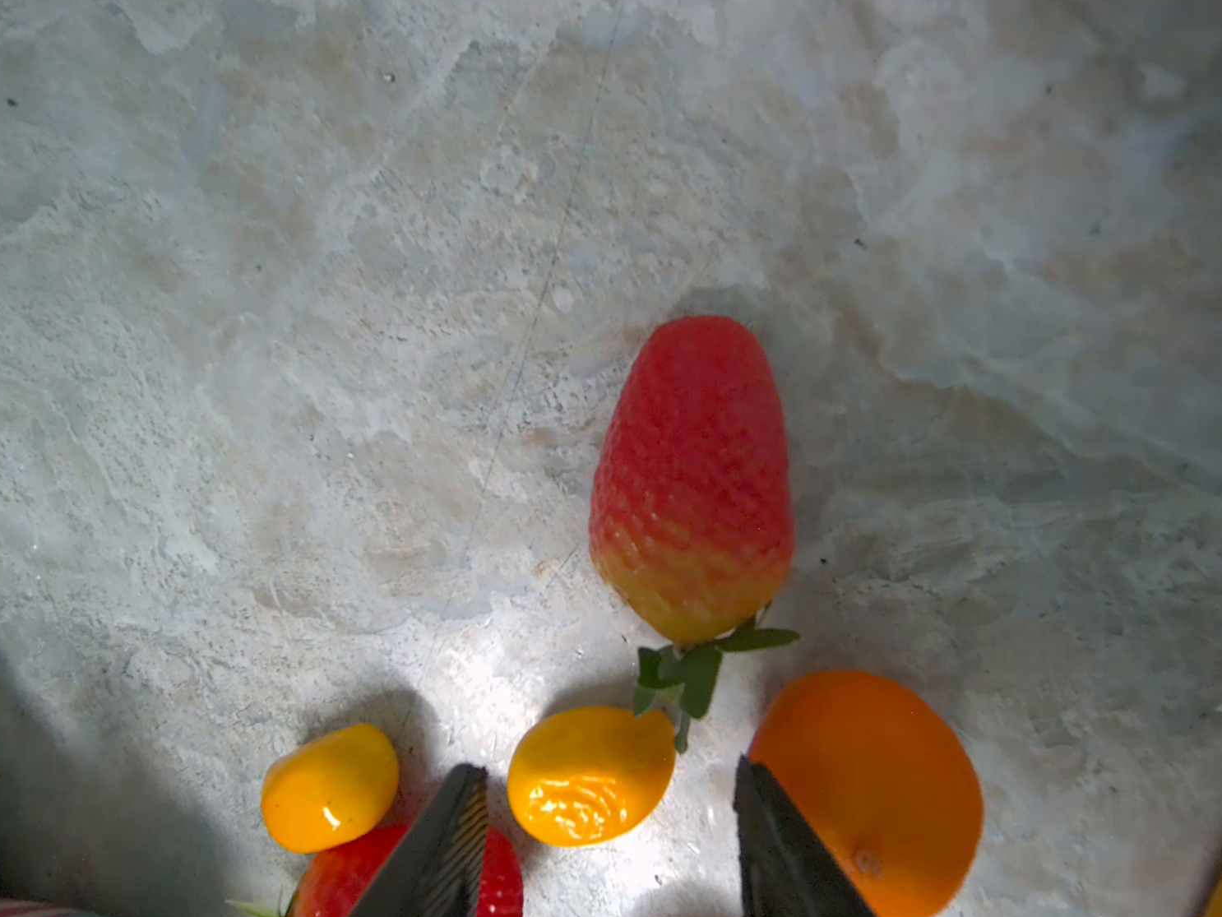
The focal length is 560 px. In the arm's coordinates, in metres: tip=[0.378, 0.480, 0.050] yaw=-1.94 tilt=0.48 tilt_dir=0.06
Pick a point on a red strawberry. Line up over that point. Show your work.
Red strawberry: pixel (344, 867)
Where the gripper would land: (623, 730)
Error right in the picture ≈ -0.066 m
Error up in the picture ≈ -0.036 m
Picture right, in the arm's axes = (cos(yaw), sin(yaw)) = (cos(-1.94), sin(-1.94)) = (-0.361, -0.933)
Picture up, in the arm's axes = (-sin(yaw), cos(yaw)) = (0.933, -0.361)
Move = error right × picture right + error up × picture up = -0.066 × (-0.361, -0.933) + (-0.036) × (0.933, -0.361) = (-0.010, 0.075) m
Goal = tip + move = (0.378, 0.480) + (-0.010, 0.075) = (0.368, 0.555) m
Distance to move = √((-0.010)² + 0.075²) = 0.076 m
Lined up before the move (within 0.02 m)? 0.076 ≥ 0.02, so no
